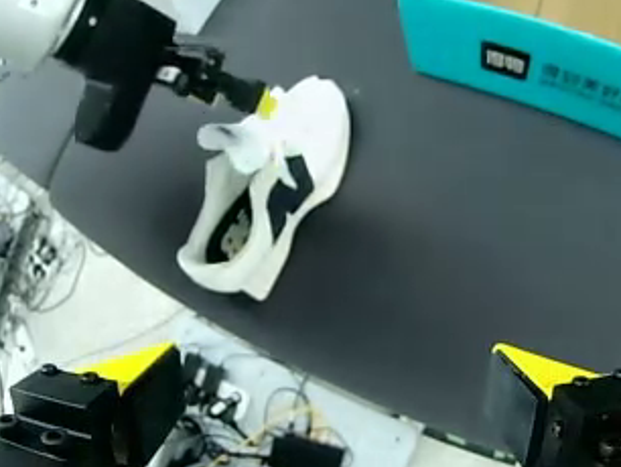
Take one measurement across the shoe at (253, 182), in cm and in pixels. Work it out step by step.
True size ≈ 15.1 cm
Edges: (205, 174), (331, 196)
Size in pixels = √((331 - 205)² + (196 - 174)²) = 128 px
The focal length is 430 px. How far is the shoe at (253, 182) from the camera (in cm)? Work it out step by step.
Depth = focal length · true size / size in pixels = 430 · 15.1 / 128 = 50.7 cm
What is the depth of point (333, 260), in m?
0.505
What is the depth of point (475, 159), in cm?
49.6
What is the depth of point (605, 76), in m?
0.369
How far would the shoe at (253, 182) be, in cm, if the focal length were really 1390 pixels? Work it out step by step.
Depth = focal length · true size / size in pixels = 1390 · 15.1 / 128 = 164.0 cm
